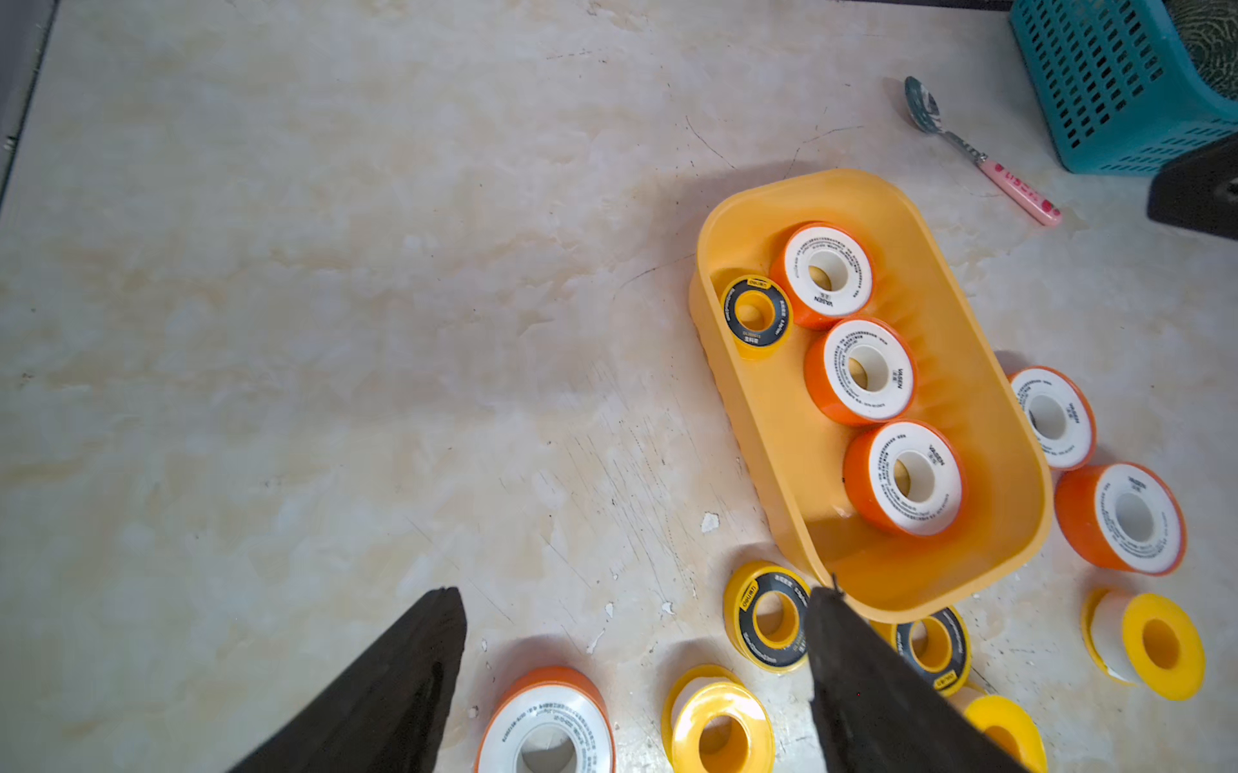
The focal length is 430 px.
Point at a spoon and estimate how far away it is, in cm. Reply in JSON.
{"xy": [922, 105], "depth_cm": 38.5}
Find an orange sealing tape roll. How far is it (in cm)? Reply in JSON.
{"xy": [857, 363], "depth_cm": 31.8}
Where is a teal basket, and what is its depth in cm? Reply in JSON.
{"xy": [1132, 111], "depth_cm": 34.5}
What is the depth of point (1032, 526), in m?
0.243
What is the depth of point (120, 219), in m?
0.285
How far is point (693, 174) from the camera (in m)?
0.349
